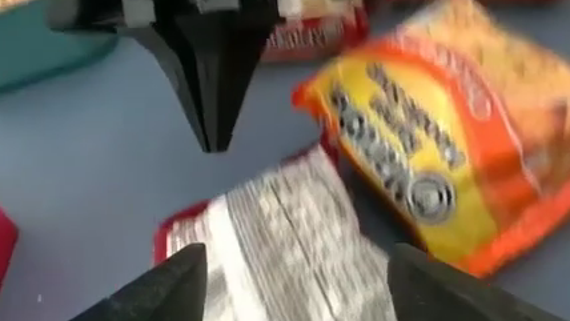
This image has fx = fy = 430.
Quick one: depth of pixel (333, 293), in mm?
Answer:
151 millimetres, roughly.
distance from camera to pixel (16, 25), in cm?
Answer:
About 37.1 centimetres.
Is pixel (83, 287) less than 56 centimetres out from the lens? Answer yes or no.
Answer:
Yes
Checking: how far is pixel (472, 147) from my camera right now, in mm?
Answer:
185 millimetres from the camera.
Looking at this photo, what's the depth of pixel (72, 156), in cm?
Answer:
32.9 centimetres or so.
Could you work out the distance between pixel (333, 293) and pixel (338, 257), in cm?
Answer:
They're about 1.4 centimetres apart.
